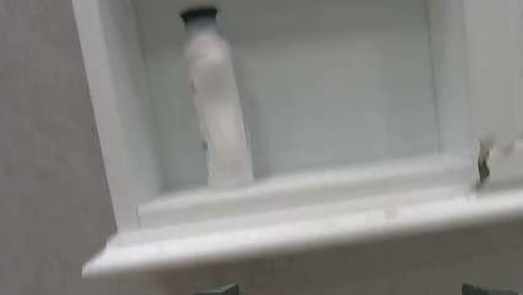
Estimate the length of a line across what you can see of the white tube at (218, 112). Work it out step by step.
Real size ~ 16.4 cm
Opposite edges: (200, 6), (232, 186)
Size in pixels = sqrt((232 - 200)**2 + (186 - 6)**2) = 183 px
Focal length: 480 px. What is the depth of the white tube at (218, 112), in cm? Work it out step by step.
Depth = focal length * real size / size in pixels = 480 * 16.4 / 183 = 43.0 cm
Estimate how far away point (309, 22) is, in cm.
49.2
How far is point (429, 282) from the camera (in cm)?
52.1
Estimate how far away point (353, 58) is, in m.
0.501
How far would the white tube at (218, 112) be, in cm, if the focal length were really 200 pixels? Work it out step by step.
Depth = focal length * real size / size in pixels = 200 * 16.4 / 183 = 17.9 cm
